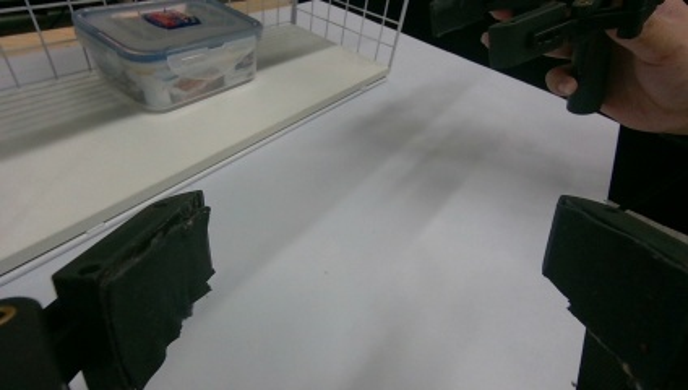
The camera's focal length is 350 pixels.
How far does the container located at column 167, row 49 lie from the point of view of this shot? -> The container located at column 167, row 49 sits about 0.24 m away.
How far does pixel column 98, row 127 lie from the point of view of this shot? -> Pixel column 98, row 127 sits about 0.25 m away.
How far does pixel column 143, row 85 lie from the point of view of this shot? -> Pixel column 143, row 85 sits about 0.25 m away.
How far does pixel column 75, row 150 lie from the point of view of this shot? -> Pixel column 75, row 150 sits about 0.23 m away.
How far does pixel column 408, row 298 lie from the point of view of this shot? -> Pixel column 408, row 298 sits about 0.21 m away.
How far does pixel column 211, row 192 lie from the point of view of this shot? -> Pixel column 211, row 192 sits about 0.24 m away.
